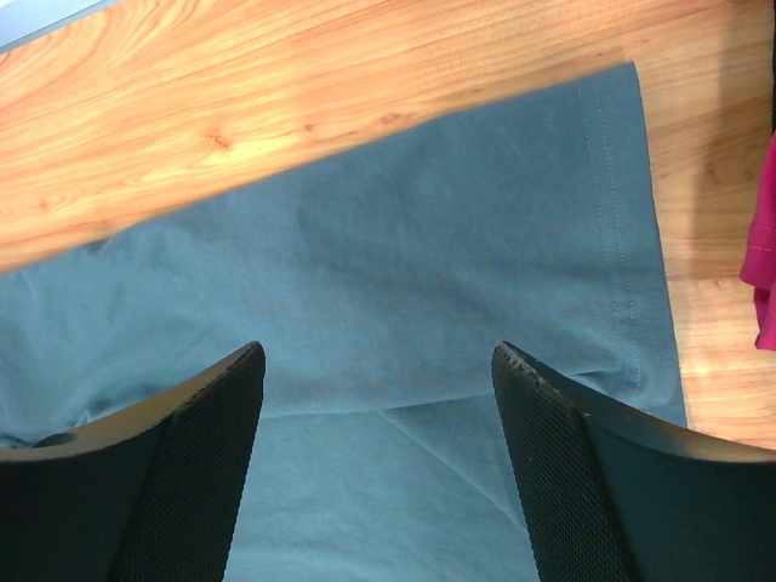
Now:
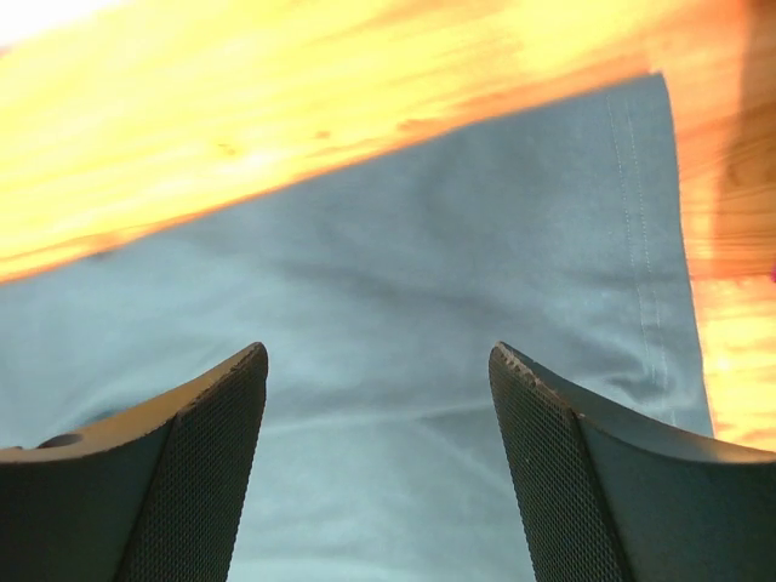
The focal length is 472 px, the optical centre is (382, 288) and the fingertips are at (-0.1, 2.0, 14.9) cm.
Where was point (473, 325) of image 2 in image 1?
[445, 316]
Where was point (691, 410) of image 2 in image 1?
[665, 406]
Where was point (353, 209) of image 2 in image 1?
[333, 198]
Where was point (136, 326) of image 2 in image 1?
[128, 312]
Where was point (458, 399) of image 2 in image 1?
[431, 391]
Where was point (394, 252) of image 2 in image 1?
[370, 242]
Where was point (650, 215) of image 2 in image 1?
[622, 208]
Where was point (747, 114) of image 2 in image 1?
[725, 112]
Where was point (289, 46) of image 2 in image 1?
[278, 40]
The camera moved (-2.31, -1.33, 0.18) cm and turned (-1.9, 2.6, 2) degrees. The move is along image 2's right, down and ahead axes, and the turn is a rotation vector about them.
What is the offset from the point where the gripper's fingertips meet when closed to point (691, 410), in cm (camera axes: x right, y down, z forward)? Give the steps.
In image 1: (665, 406)
Lens distortion: small
With the camera's turn undone = (665, 406) rotated by (1.9, -2.6, -2) degrees = (638, 377)
Parallax in x = 638 − 691 = -53 px
Pixels from centre = 638 − 382 = 256 px
Depth = (focal length × move right − pixels from centre × move ahead) / parallax = (472 × (-2.31) − 256 × 0.18) / (-53) = (-1090.32 − 46.08) / (-53) = -1136.4 / (-53) = 21.4 cm
Right of the camera ≈ 14.2 cm
Down from the camera ≈ 5.6 cm
From the fingertips = (right, down, depth) − fingertips = (14.2, 5.6, 21.4) − (-0.1, 2.0, 14.9) = (14.3, 3.6, 6.5) cm
Between the fingers? no
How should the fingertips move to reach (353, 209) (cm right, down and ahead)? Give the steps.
In image 1: (333, 198)
Lens distortion: small
With the camera's turn undone = (333, 198) rotated by (1.9, -2.6, -2) degrees = (307, 183)
Parallax in x = 307 − 353 = -46 px
Pixels from centre = 307 − 382 = -75 px
Depth = (focal length × move right − pixels from centre × move ahead) / parallax = (472 × (-2.31) − (-75) × 0.18) / (-46) = (-1090.32 − (-13.5)) / (-46) = -1076.82 / (-46) = 23.4 cm
Right of the camera = (x − centre x) × depth / focal length = (353 − 382) × 23.4 / 472 = -1.4 cm
Down from the camera = (y − centre y) × depth / focal length = (209 − 288) × 23.4 / 472 = -3.9 cm
From the fingertips = (right, down, depth) − fingertips = (-1.4, -3.9, 23.4) − (-0.1, 2.0, 14.9) = (-1.3, -5.9, 8.5) cm
Between the fingers? no
